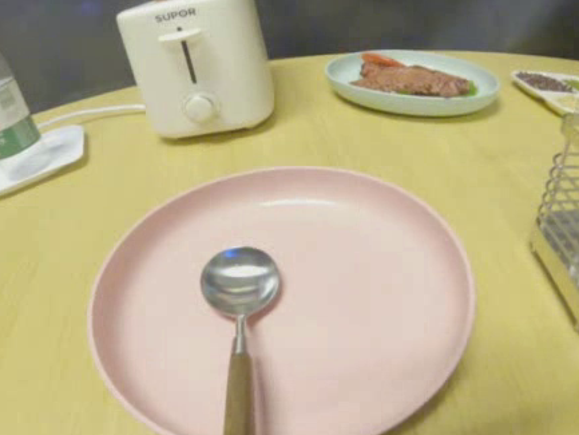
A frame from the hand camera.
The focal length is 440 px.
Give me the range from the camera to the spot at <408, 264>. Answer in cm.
24.7 centimetres.

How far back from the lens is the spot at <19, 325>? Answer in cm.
24.8 centimetres.

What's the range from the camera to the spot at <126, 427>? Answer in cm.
17.9 centimetres.

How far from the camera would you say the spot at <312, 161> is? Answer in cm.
38.1 centimetres.

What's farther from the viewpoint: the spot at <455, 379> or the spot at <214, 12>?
The spot at <214, 12>.

